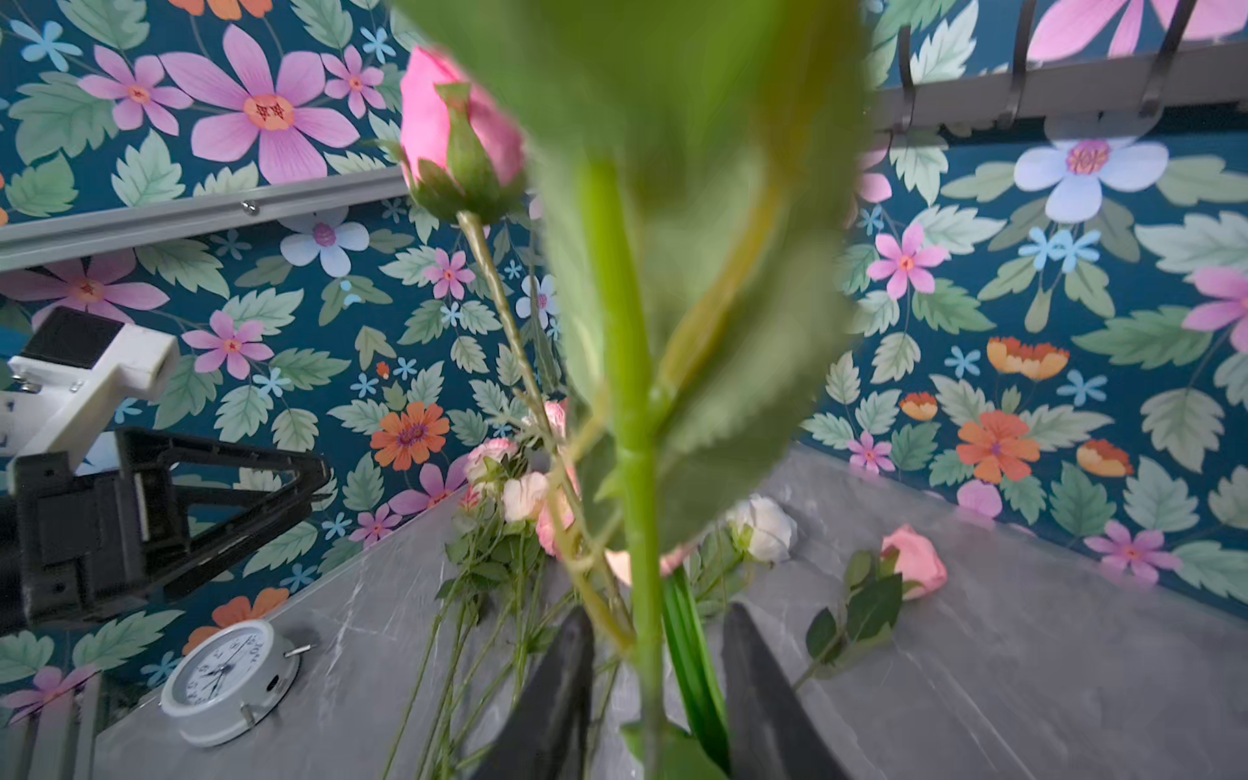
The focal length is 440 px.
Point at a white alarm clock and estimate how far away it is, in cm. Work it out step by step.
Position in the image: (225, 682)
Edge pixels: (202, 642), (266, 716)
Apparent span = √((266 - 202)² + (716 - 642)²) = 98 px
True span ≈ 9.4 cm
Distance from the camera = focal length × true span / apparent span = 440 × 9.4 / 98 = 42.2 cm
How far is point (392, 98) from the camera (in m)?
0.519
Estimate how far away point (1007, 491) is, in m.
0.474
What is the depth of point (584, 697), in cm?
7.7
